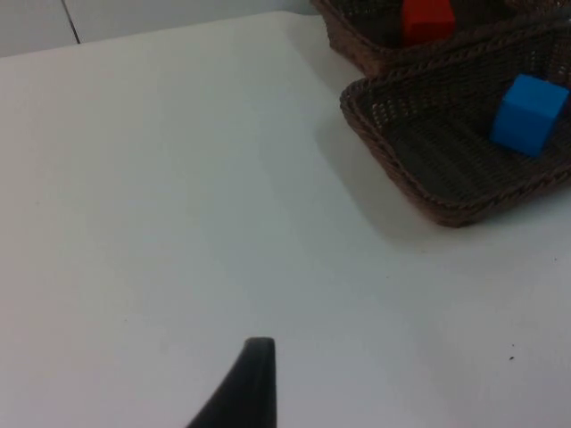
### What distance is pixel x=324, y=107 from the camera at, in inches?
approximately 24.4 in

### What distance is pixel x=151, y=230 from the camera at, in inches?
approximately 20.2 in

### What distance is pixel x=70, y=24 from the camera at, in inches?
approximately 27.3 in

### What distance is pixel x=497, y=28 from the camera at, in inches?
approximately 22.8 in

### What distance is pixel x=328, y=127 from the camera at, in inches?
approximately 23.5 in

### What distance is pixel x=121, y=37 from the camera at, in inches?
approximately 28.5 in

